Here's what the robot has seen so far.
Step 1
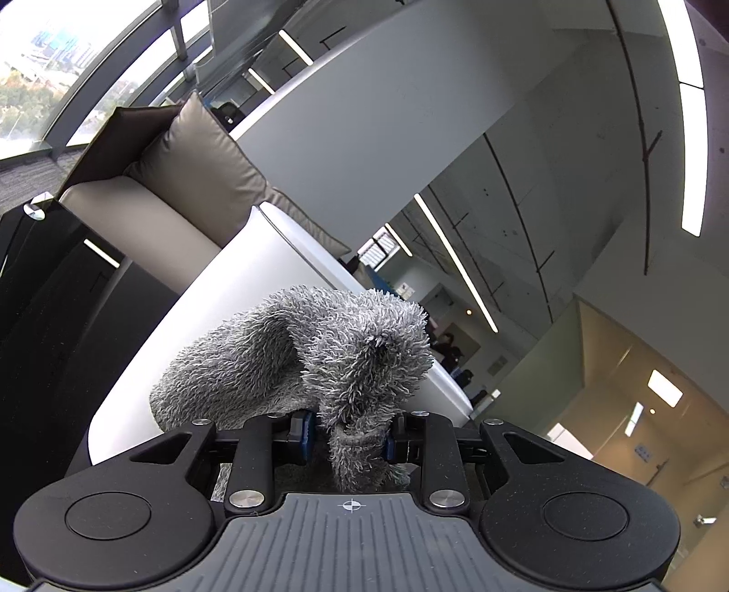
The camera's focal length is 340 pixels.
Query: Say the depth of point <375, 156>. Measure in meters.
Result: 1.76
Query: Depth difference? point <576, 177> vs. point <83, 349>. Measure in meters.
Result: 1.83
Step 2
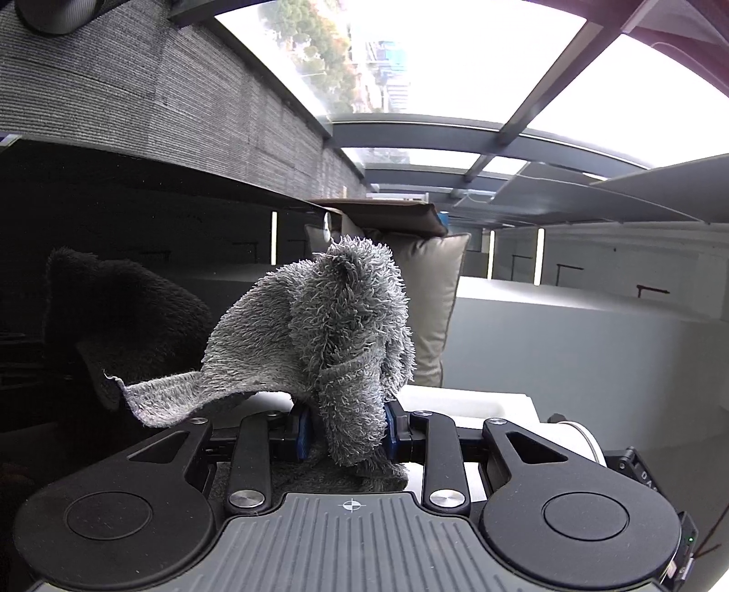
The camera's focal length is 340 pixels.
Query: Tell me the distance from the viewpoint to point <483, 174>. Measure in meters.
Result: 3.24
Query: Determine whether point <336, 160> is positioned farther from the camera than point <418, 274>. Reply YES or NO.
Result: YES
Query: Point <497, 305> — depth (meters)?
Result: 1.62
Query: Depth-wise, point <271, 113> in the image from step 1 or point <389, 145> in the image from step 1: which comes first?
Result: point <271, 113> in the image from step 1
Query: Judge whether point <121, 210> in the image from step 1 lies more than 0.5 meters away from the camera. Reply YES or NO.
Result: YES
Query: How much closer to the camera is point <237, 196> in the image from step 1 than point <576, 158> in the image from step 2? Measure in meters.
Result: 0.53
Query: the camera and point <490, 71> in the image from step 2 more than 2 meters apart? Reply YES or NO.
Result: NO
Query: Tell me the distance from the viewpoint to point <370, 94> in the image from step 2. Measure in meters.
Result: 1.52
